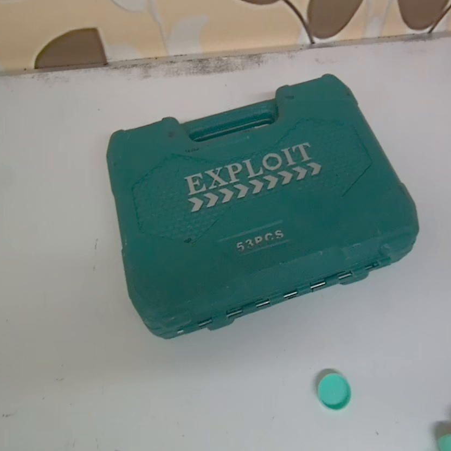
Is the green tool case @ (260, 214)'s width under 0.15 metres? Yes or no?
no
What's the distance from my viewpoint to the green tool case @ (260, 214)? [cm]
I'd say 30.2 centimetres.
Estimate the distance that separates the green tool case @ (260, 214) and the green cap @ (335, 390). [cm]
It comes to 14.8 centimetres.
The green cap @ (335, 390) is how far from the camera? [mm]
Roughly 294 millimetres from the viewpoint.
